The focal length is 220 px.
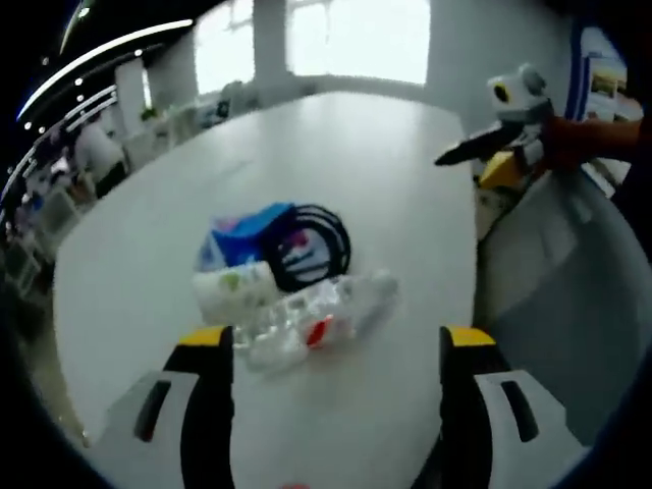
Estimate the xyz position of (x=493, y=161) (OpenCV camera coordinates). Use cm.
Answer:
(17.4, -8.6, 17.9)

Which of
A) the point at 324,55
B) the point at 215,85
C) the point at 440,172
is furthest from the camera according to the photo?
the point at 215,85

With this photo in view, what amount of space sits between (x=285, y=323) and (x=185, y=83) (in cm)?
517.2

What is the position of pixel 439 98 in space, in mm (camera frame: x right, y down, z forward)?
(1093, -1470, 1706)

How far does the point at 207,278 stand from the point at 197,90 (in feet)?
15.64

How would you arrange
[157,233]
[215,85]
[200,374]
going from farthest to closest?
[215,85]
[157,233]
[200,374]

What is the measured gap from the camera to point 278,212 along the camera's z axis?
27.6 centimetres

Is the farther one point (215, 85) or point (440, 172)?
point (215, 85)

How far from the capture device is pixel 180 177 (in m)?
0.50

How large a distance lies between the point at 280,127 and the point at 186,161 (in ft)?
1.27

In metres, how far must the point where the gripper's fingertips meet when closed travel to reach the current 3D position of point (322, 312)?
0.06

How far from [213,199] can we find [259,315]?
33.2cm

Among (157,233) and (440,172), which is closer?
(157,233)

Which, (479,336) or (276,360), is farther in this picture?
(276,360)

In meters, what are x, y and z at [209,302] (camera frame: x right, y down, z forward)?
(-0.116, 0.058, 0.170)

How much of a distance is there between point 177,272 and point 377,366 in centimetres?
30.1

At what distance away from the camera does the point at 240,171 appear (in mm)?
485

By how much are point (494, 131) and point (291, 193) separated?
363 mm

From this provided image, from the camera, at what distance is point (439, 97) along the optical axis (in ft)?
5.58

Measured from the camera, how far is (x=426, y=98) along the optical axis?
1.78 meters

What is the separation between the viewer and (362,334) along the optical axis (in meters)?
0.21

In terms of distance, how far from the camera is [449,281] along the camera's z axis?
25.7 cm

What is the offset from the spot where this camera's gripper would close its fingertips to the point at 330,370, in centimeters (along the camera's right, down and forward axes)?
(-0.1, 7.7, 6.1)

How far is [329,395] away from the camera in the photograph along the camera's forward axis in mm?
165

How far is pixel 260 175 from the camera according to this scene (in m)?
0.46

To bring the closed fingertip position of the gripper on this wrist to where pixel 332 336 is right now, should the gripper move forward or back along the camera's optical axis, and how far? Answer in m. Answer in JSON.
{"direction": "forward", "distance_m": 0.061}

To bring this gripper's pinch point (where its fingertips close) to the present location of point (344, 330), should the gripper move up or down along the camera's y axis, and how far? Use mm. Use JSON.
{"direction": "down", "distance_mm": 35}
